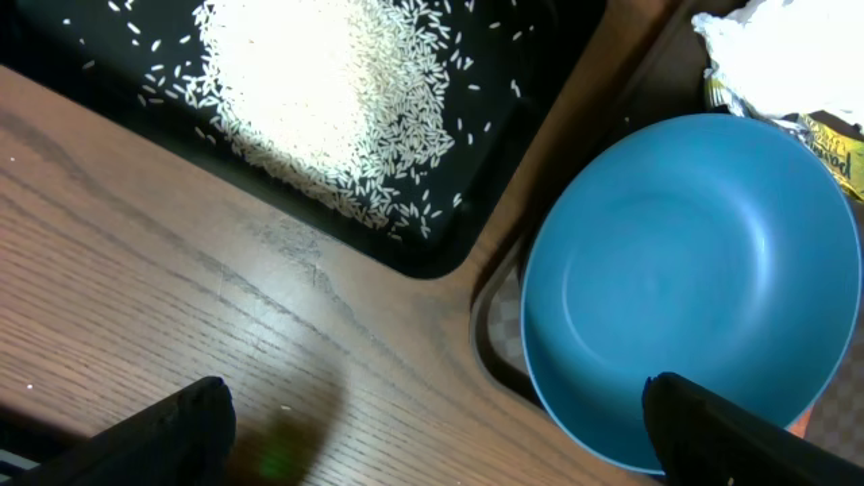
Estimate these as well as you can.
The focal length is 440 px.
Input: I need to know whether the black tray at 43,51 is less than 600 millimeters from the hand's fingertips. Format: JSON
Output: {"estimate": true}
